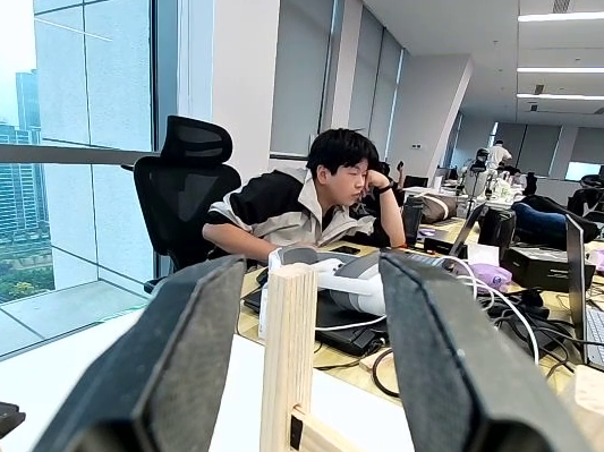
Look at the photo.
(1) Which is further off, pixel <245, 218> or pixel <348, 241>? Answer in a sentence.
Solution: Pixel <348, 241> is more distant.
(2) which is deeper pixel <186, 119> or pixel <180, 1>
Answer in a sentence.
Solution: Pixel <180, 1> is further away.
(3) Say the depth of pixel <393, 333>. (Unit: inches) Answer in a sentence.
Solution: It's 3.5 inches away.
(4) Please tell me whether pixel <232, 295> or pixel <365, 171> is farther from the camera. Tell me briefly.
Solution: Probably pixel <365, 171>.
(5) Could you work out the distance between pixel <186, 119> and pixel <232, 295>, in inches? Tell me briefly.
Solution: Roughly 50.2 inches.
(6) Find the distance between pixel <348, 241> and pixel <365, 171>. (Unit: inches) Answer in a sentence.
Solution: It comes to 11.1 inches.
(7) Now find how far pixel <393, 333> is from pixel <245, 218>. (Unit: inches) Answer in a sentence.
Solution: It comes to 39.0 inches.
